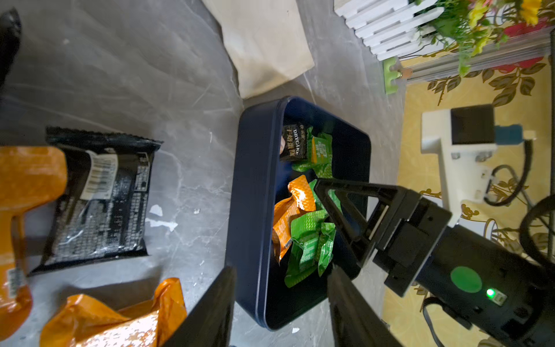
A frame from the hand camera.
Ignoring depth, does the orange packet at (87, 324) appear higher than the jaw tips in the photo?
No.

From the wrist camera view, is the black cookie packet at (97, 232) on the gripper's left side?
yes

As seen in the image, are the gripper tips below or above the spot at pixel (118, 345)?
The gripper tips appear above the spot at pixel (118, 345) in the image.

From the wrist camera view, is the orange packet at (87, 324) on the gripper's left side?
yes

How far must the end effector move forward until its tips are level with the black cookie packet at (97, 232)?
That'd be 2 centimeters.

